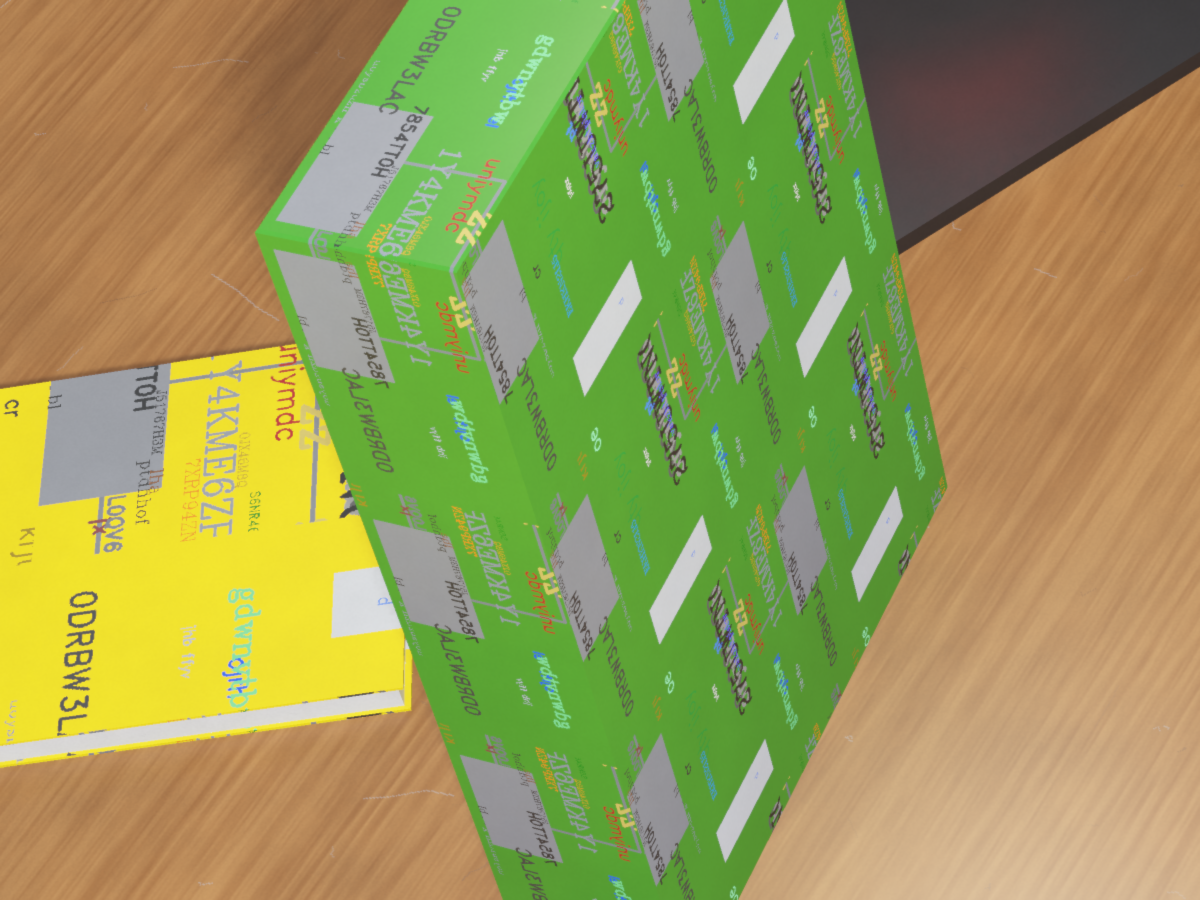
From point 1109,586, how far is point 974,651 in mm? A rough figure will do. approx 45 mm
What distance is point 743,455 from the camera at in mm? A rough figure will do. 1116 mm.
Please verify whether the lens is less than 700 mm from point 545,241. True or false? false
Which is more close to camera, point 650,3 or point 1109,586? Point 650,3, it seems.
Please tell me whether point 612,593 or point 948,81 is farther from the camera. It would be point 948,81.
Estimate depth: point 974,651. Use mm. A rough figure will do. Looks like 1219 mm.
